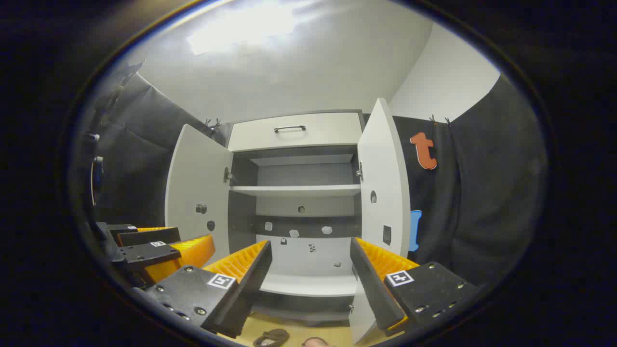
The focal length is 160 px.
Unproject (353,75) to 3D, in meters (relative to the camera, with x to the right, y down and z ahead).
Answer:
(0.617, -1.612, 1.683)

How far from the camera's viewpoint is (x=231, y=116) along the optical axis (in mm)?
2177

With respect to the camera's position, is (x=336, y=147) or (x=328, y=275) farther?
(x=328, y=275)

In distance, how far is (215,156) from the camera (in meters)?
0.453

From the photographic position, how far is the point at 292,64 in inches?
55.56

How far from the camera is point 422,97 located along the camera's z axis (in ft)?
4.279

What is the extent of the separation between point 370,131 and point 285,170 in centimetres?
53.8

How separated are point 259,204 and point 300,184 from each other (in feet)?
0.825

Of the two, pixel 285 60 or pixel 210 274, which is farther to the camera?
pixel 285 60

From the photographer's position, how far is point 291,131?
1.809 feet

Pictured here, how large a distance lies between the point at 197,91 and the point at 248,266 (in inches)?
98.68

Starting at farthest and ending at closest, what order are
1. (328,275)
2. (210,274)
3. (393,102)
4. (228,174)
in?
(393,102) > (328,275) > (228,174) > (210,274)

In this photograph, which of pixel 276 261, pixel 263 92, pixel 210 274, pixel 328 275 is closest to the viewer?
pixel 210 274

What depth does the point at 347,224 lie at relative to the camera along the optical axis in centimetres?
70.9

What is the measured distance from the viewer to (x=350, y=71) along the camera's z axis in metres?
1.606

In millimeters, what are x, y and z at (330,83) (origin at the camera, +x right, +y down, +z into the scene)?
(315, -1534, 1852)

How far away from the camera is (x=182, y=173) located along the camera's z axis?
0.305m

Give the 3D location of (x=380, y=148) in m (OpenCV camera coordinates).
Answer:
(0.152, -0.069, 0.301)

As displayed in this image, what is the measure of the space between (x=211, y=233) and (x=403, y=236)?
507mm

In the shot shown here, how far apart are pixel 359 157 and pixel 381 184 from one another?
21.6 centimetres

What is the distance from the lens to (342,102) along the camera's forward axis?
89.51 inches

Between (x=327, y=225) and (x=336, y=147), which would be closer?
(x=336, y=147)

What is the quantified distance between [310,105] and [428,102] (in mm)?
1795
